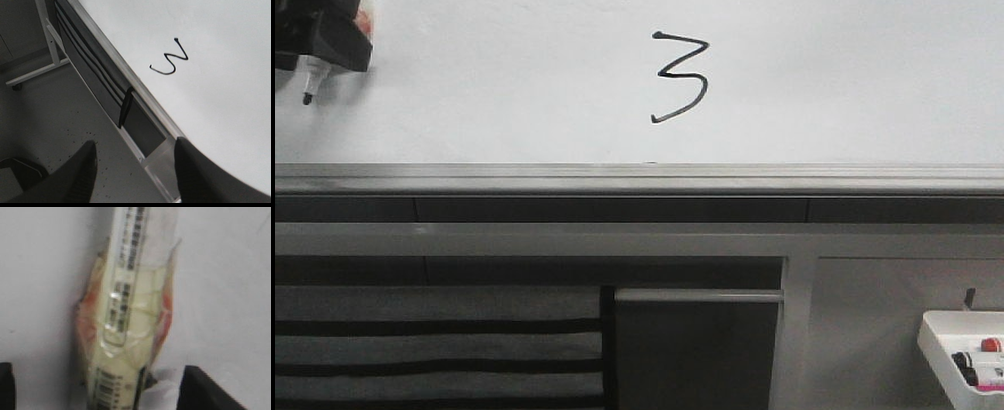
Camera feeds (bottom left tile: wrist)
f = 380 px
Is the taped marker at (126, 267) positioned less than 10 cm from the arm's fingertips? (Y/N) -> Y.
